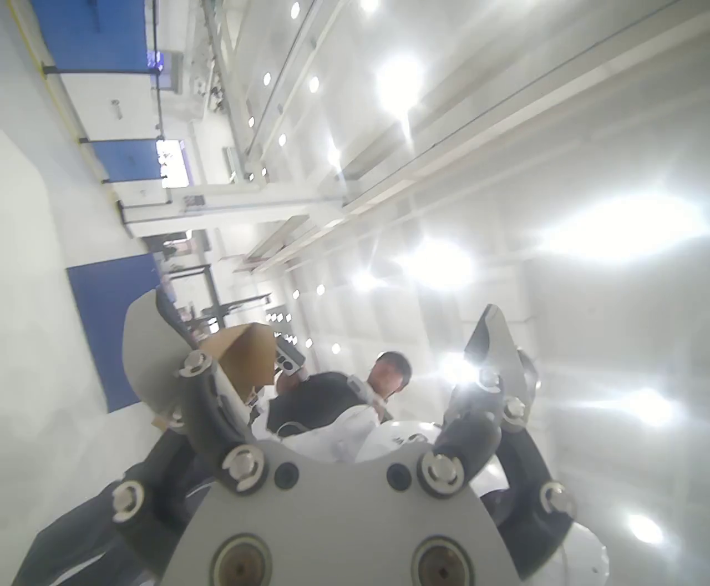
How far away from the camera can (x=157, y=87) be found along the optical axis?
10.689 feet

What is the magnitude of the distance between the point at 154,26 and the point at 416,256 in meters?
5.01

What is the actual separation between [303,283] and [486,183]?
20.937ft

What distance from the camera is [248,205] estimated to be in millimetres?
6982

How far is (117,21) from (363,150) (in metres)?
4.47

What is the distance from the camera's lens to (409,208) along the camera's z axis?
5.52m

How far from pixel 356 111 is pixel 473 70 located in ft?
7.68

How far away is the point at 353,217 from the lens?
7276 millimetres

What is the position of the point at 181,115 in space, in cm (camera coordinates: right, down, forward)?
(-426.0, -462.4, 664.6)

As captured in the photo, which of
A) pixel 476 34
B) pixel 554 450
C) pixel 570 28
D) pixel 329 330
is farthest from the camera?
pixel 329 330

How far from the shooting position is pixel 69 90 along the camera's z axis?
281.9cm

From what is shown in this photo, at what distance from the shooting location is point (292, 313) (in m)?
9.22

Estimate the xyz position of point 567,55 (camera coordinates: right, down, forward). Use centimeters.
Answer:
(255.9, -273.2, 272.7)

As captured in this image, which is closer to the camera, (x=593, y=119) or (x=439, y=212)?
(x=593, y=119)

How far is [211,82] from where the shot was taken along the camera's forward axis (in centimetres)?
647.3

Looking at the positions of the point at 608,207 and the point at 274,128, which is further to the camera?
the point at 274,128

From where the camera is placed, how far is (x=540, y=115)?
10.048 ft

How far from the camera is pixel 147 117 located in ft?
12.03

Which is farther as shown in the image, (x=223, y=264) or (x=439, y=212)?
(x=223, y=264)

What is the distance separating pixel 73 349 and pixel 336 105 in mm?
6365

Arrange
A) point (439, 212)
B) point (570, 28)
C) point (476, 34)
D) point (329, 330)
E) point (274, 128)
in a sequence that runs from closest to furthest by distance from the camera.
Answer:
point (570, 28), point (476, 34), point (439, 212), point (274, 128), point (329, 330)

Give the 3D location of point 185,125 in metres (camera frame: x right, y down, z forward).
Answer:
(-4.294, -4.506, 6.895)

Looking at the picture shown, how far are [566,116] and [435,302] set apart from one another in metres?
3.30
